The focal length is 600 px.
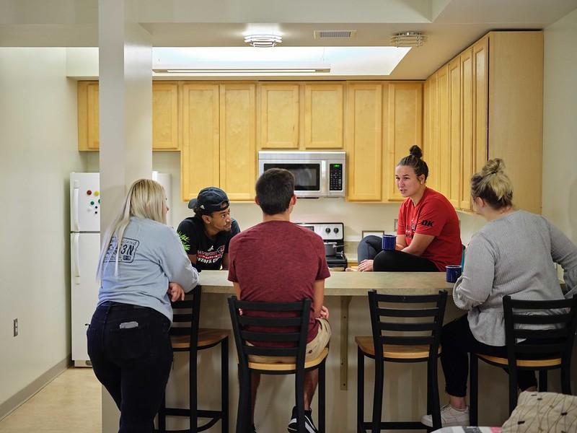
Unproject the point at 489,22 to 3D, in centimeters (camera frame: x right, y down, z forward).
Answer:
(109, -105, 325)

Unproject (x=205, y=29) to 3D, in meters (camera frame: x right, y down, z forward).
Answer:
(-0.47, -1.06, 3.39)

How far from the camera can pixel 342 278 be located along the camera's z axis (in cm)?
304

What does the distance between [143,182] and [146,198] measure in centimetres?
9

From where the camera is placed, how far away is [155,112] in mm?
5250

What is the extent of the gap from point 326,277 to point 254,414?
0.99 meters

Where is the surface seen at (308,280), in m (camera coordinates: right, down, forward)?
(0.08, 0.26, 2.45)

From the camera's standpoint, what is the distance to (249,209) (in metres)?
5.66

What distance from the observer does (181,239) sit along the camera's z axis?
327 centimetres

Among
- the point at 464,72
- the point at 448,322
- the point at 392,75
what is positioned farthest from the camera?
the point at 392,75

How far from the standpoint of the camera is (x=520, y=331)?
8.34 feet

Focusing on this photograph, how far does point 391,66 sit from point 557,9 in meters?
1.87

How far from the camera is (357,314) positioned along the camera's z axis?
306 centimetres

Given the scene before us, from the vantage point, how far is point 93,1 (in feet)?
10.8

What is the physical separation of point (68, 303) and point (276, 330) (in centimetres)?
304

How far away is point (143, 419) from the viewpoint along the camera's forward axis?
252 centimetres

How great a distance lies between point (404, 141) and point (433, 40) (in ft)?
5.17

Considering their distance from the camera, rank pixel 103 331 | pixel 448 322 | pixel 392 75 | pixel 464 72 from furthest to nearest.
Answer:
pixel 392 75 → pixel 464 72 → pixel 448 322 → pixel 103 331

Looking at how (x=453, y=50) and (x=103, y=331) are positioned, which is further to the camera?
(x=453, y=50)

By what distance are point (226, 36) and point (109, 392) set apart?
209 centimetres

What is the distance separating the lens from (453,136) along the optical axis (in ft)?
13.6

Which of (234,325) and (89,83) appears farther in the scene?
(89,83)

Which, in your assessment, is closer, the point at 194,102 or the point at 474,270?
the point at 474,270
